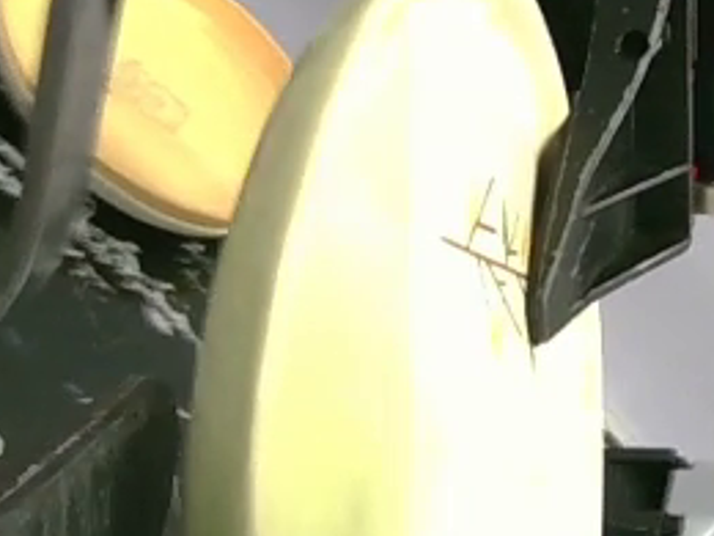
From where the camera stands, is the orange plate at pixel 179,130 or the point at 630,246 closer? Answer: the point at 630,246
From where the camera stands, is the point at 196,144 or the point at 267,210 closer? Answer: the point at 267,210
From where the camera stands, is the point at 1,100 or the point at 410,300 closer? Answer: the point at 410,300
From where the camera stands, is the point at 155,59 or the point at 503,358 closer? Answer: the point at 503,358
